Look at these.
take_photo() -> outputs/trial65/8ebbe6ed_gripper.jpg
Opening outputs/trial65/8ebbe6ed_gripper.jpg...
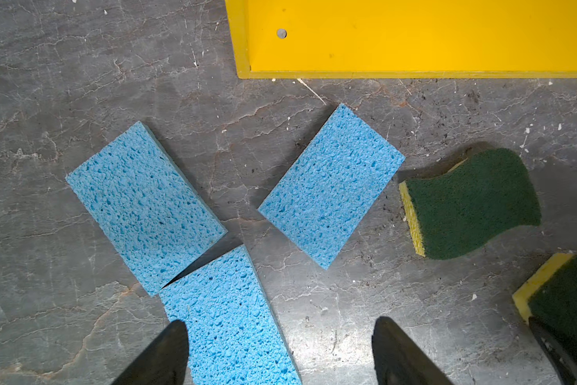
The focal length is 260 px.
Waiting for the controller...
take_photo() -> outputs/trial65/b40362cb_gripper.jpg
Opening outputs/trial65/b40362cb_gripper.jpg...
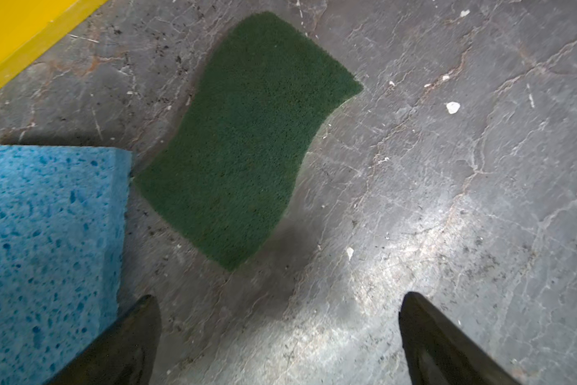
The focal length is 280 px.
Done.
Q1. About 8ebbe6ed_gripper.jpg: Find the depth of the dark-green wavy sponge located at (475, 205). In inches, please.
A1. In camera coordinates, the dark-green wavy sponge located at (475, 205) has a depth of 9.0 in.

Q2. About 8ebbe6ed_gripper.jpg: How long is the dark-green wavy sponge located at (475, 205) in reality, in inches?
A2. A ruler laid along the dark-green wavy sponge located at (475, 205) would read about 4.5 in.

